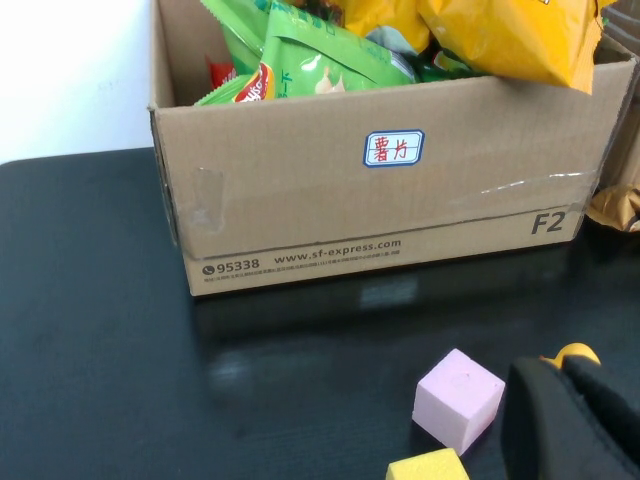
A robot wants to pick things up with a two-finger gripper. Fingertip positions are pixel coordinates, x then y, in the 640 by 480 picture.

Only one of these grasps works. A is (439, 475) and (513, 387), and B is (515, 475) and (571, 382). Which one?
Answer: A

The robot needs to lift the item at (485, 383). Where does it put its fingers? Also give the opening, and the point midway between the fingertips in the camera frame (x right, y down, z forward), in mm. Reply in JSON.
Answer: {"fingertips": [[400, 438], [504, 387]], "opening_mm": 78, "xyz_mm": [83, 99, 365]}

